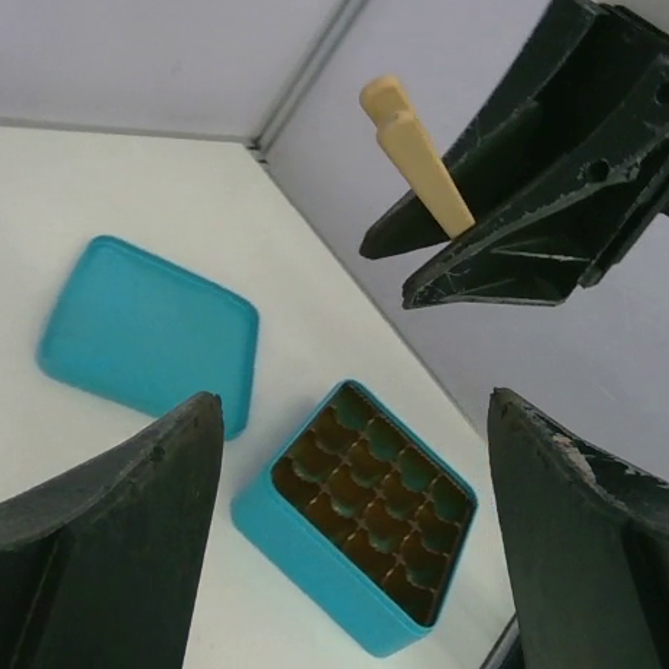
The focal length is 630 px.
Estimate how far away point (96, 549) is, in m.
0.076
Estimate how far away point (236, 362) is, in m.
0.619
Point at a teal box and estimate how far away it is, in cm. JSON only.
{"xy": [354, 510], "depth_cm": 50.9}
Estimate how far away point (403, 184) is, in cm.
89.7
